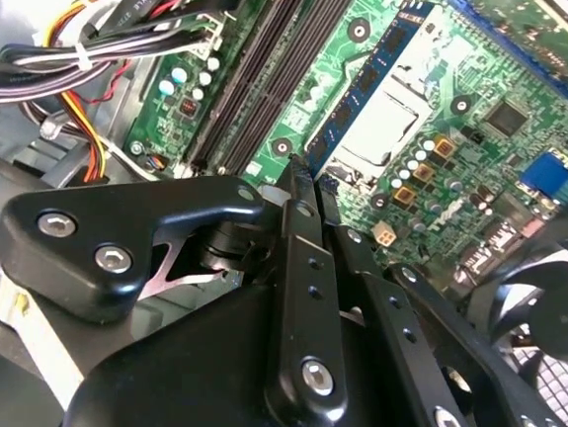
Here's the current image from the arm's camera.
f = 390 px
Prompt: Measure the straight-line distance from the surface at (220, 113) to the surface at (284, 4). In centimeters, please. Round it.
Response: 6 centimeters

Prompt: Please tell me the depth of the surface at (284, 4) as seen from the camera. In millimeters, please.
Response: 187 millimeters

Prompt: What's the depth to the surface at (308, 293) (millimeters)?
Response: 82 millimeters

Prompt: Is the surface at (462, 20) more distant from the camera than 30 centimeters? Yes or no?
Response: No

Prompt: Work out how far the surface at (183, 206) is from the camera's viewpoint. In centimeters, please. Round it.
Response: 9 centimeters

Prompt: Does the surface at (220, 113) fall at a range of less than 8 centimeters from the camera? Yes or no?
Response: No

